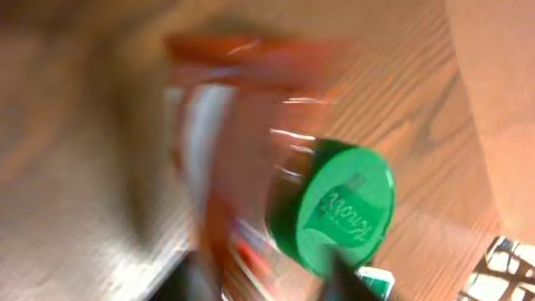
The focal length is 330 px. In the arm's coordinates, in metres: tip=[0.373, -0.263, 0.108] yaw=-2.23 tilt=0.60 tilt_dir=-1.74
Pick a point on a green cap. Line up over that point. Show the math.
Green cap: at (336, 217)
Spot straight below the gripper: (151, 186)
Error right in the picture ≈ 0.064 m
Error up in the picture ≈ -0.003 m
Picture right, in the arm's axes = (cos(yaw), sin(yaw)) = (cos(-2.23), sin(-2.23)) = (-0.612, -0.790)
Picture up, in the arm's axes = (-sin(yaw), cos(yaw)) = (0.790, -0.612)
Move = error right * picture right + error up * picture up = 0.064 * (-0.612, -0.790) + (-0.003) * (0.790, -0.612) = (-0.042, -0.049) m
New position = tip + move = (0.373, -0.263) + (-0.042, -0.049) = (0.331, -0.312) m
Length of the move = sqrt((-0.042)^2 + (-0.049)^2) = 0.065 m
Lined up already (within 0.02 m)? 0.065 >= 0.02, so no
